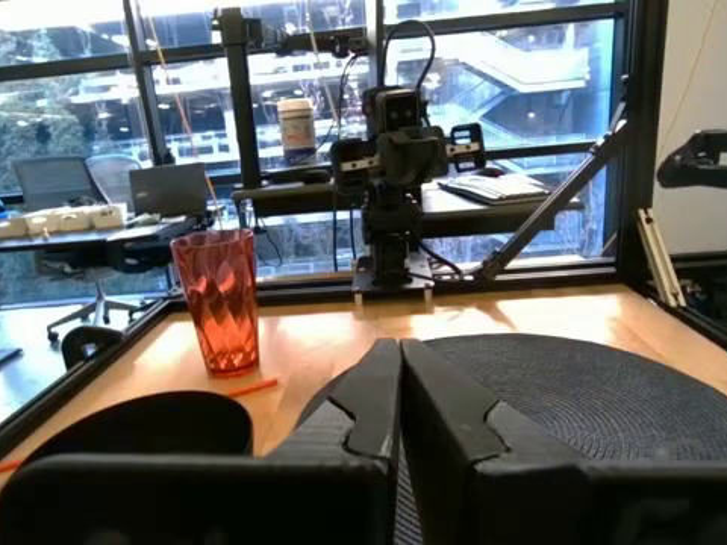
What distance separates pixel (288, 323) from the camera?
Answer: ~0.693 metres
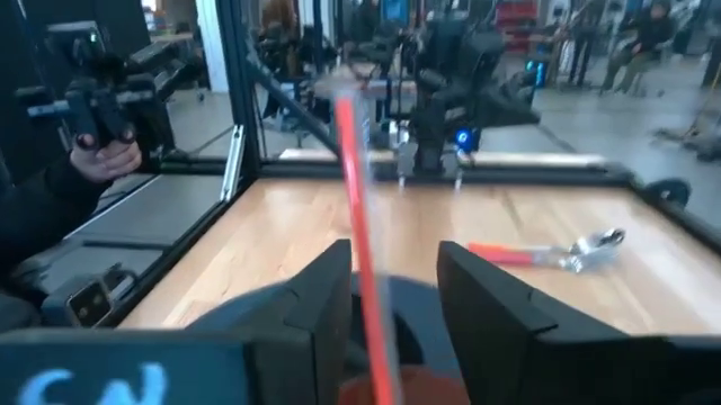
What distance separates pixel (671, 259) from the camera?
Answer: ~0.424 metres
